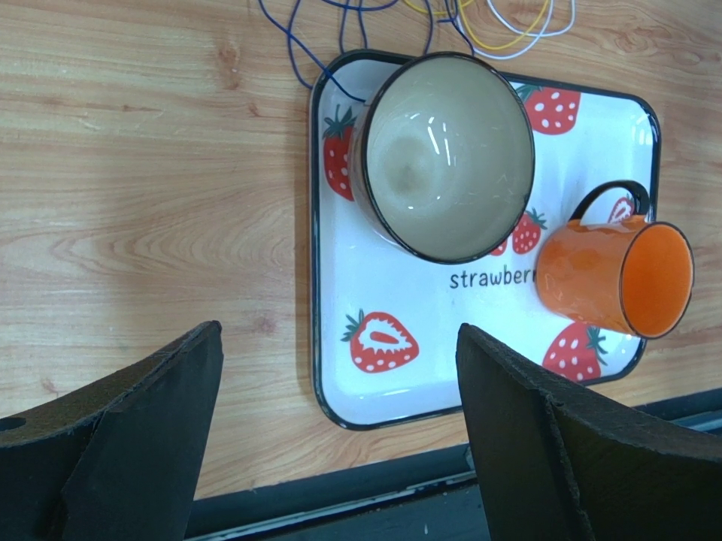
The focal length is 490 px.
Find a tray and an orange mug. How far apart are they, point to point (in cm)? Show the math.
Tray: pixel (386, 291), depth: about 36.6 cm
Orange mug: pixel (614, 267), depth: about 35.7 cm
Offset in the image plane: about 16.8 cm
Depth offset = 36.6 - 35.7 = 0.9 cm
Distance = sqrt(offset in the image plane^2 + depth offset^2) = sqrt(16.8^2 + 0.9^2) = 16.8 cm
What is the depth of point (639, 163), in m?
0.46
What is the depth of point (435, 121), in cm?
34.1
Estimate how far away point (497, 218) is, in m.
0.33
